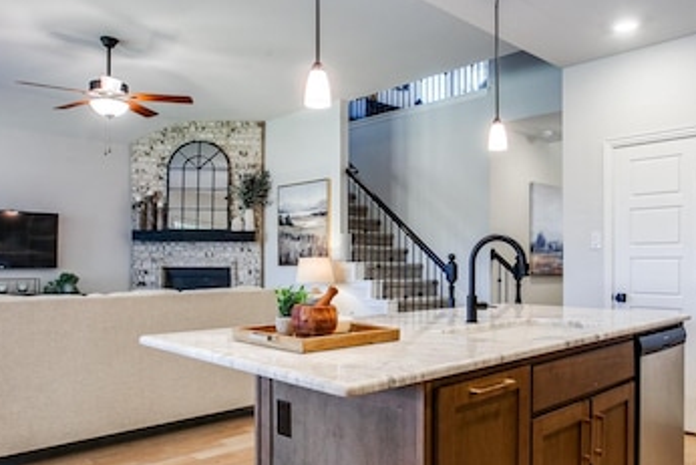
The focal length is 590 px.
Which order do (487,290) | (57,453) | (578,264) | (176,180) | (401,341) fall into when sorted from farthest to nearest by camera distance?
(176,180) → (487,290) → (578,264) → (57,453) → (401,341)

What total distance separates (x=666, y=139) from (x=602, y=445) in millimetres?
2560

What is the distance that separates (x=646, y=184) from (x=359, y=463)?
10.7 ft

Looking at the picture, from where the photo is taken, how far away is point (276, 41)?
207 inches

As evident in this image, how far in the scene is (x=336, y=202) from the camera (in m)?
7.03

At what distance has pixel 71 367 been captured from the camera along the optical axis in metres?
3.59

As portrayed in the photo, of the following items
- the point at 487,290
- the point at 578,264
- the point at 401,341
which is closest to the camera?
the point at 401,341

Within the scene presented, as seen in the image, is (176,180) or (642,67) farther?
(176,180)

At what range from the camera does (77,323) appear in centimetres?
362

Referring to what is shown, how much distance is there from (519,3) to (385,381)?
9.55 ft

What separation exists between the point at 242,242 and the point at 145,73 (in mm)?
2609

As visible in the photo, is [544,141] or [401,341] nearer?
[401,341]

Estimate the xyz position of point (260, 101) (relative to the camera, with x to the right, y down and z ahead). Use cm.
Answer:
(-99, -152, 718)

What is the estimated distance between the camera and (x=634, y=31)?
12.5ft

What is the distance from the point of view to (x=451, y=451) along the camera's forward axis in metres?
1.58

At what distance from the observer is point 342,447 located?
1739mm

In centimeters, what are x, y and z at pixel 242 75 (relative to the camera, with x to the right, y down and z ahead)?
(-104, -158, 624)

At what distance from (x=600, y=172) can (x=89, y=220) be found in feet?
20.9

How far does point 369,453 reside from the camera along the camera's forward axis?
5.44 feet

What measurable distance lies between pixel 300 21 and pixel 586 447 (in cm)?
387

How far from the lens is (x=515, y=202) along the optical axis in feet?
22.5

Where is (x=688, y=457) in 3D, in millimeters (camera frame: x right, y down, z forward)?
(2029, 1339, 3285)

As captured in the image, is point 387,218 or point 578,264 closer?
point 578,264
